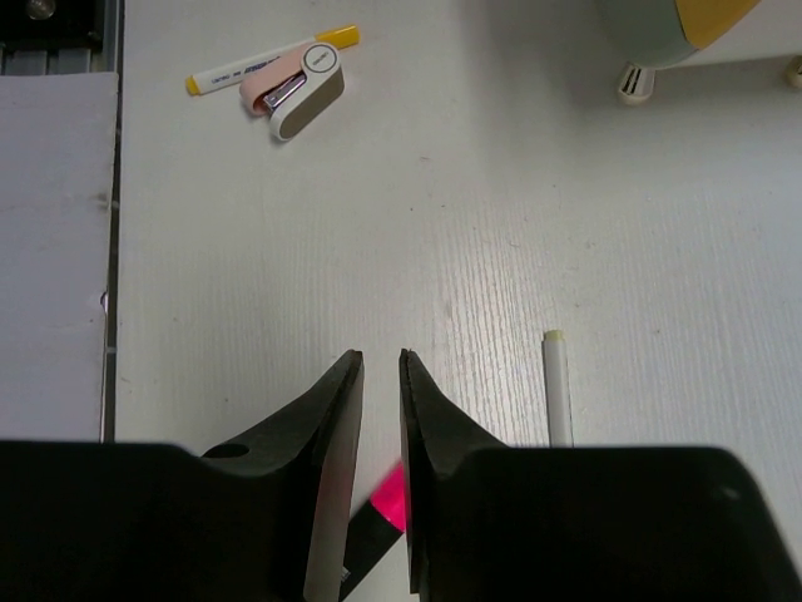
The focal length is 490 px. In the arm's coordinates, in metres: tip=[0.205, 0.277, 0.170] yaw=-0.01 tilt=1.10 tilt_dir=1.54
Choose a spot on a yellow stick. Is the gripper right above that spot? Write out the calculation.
Yellow stick: at (251, 67)
Spot straight below the gripper: (381, 389)
Error right in the image ≈ -0.093 m
Error up in the image ≈ 0.217 m
Image right, in the arm's axes = (cos(yaw), sin(yaw)) = (cos(-0.01), sin(-0.01)) = (1.000, -0.010)
Image up, in the arm's axes = (-sin(yaw), cos(yaw)) = (0.010, 1.000)
Move = error right × image right + error up × image up = -0.093 × (1.000, -0.010) + 0.217 × (0.010, 1.000) = (-0.091, 0.218) m
Target = tip + move = (0.205, 0.277) + (-0.091, 0.218) = (0.114, 0.495) m
Distance to move = √((-0.091)² + 0.218²) = 0.236 m
Lined up (within 0.02 m)? 0.236 ≥ 0.02, so no
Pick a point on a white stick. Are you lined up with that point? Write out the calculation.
White stick: at (558, 390)
Spot straight below the gripper: (381, 389)
Error right in the image ≈ 0.109 m
Error up in the image ≈ 0.000 m
Image right, in the arm's axes = (cos(yaw), sin(yaw)) = (cos(-0.01), sin(-0.01)) = (1.000, -0.010)
Image up, in the arm's axes = (-sin(yaw), cos(yaw)) = (0.010, 1.000)
Move = error right × image right + error up × image up = 0.109 × (1.000, -0.010) + 0.000 × (0.010, 1.000) = (0.109, -0.001) m
Target = tip + move = (0.205, 0.277) + (0.109, -0.001) = (0.314, 0.276) m
Distance to move = √(0.109² + (-0.001)²) = 0.109 m
Lined up (within 0.02 m)? 0.109 ≥ 0.02, so no
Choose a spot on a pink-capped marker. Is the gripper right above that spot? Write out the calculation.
Pink-capped marker: at (394, 492)
Spot straight below the gripper: (381, 389)
Error right in the image ≈ 0.008 m
Error up in the image ≈ -0.059 m
Image right, in the arm's axes = (cos(yaw), sin(yaw)) = (cos(-0.01), sin(-0.01)) = (1.000, -0.010)
Image up, in the arm's axes = (-sin(yaw), cos(yaw)) = (0.010, 1.000)
Move = error right × image right + error up × image up = 0.008 × (1.000, -0.010) + (-0.059) × (0.010, 1.000) = (0.007, -0.059) m
Target = tip + move = (0.205, 0.277) + (0.007, -0.059) = (0.212, 0.218) m
Distance to move = √(0.007² + (-0.059)²) = 0.059 m
Lined up (within 0.02 m)? 0.059 ≥ 0.02, so no
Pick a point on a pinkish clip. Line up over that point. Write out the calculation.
Pinkish clip: at (301, 90)
Spot straight below the gripper: (381, 389)
Error right in the image ≈ -0.054 m
Error up in the image ≈ 0.185 m
Image right, in the arm's axes = (cos(yaw), sin(yaw)) = (cos(-0.01), sin(-0.01)) = (1.000, -0.010)
Image up, in the arm's axes = (-sin(yaw), cos(yaw)) = (0.010, 1.000)
Move = error right × image right + error up × image up = -0.054 × (1.000, -0.010) + 0.185 × (0.010, 1.000) = (-0.052, 0.186) m
Target = tip + move = (0.205, 0.277) + (-0.052, 0.186) = (0.153, 0.463) m
Distance to move = √((-0.052)² + 0.186²) = 0.193 m
Lined up before the move (within 0.02 m)? 0.193 ≥ 0.02, so no
